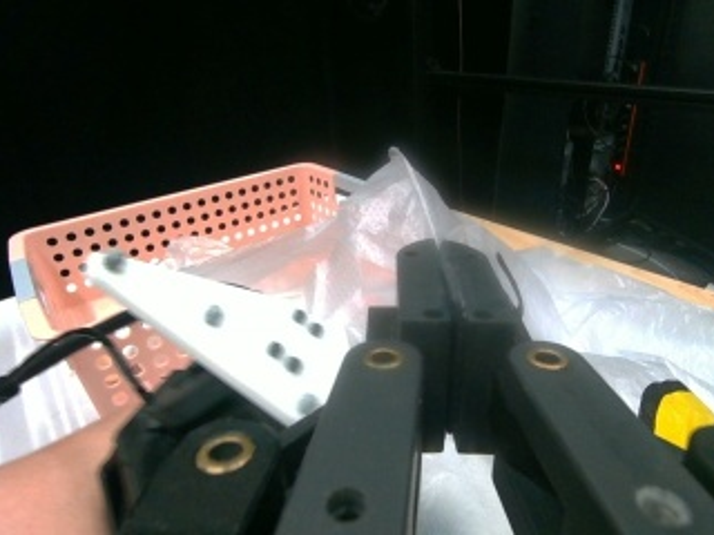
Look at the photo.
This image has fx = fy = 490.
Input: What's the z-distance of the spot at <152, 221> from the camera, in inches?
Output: about 19.6 in
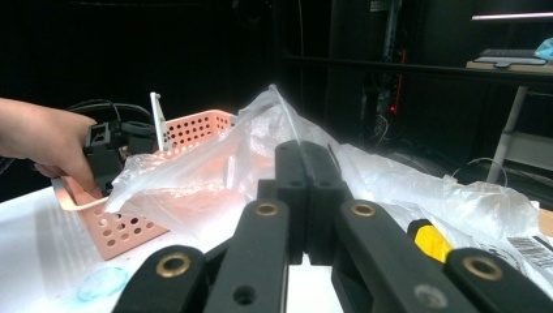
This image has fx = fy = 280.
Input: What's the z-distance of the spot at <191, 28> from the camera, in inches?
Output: about 48.7 in
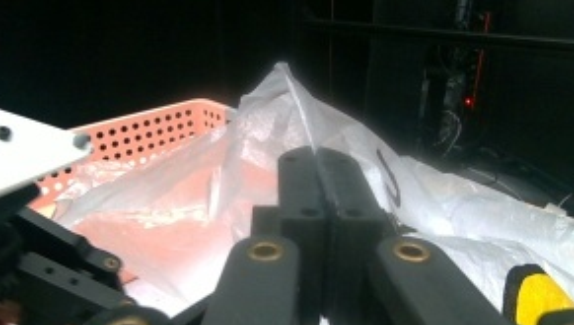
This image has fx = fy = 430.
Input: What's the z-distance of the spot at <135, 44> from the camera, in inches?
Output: about 48.6 in
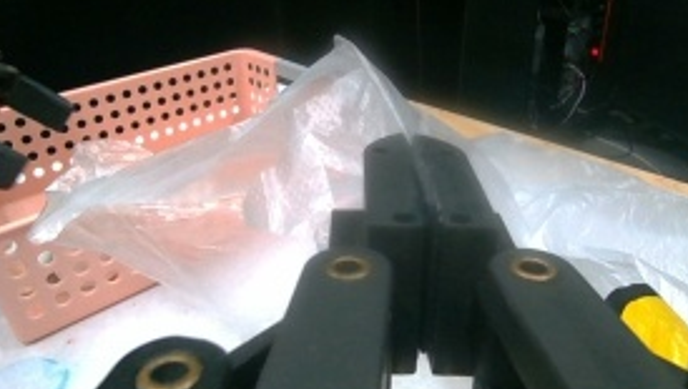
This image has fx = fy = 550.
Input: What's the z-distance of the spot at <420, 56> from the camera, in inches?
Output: about 60.3 in
